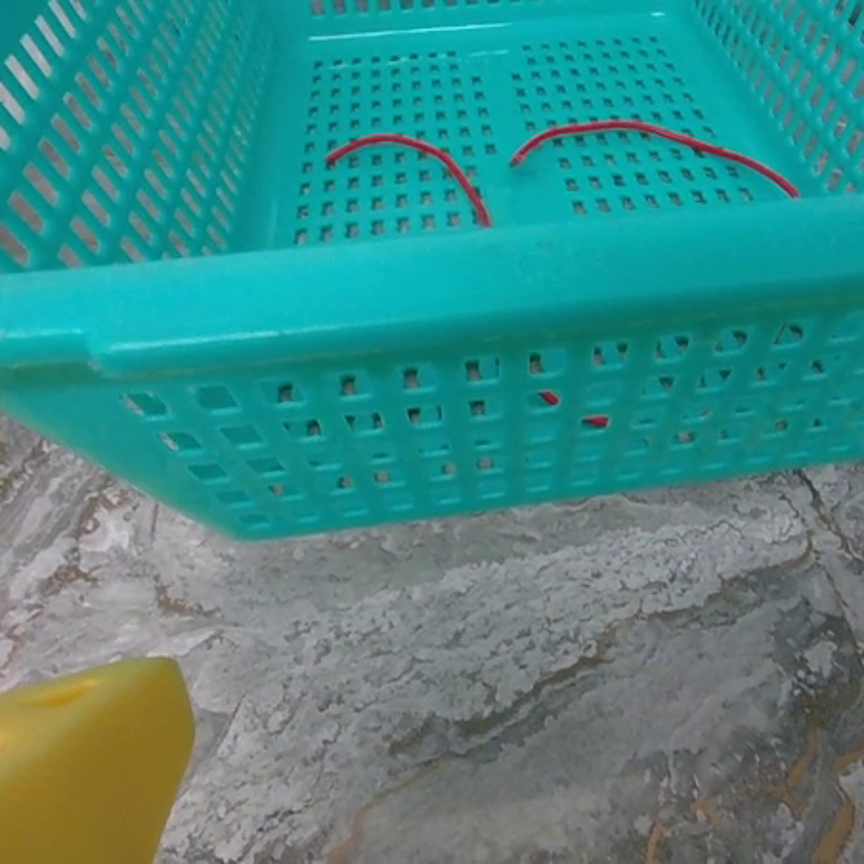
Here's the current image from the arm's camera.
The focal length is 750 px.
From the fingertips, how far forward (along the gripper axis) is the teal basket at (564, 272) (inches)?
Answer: 0.7 in
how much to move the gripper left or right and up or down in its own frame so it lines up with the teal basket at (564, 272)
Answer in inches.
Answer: Right by 0.1 in and up by 1.9 in
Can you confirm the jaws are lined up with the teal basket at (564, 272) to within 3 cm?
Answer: No
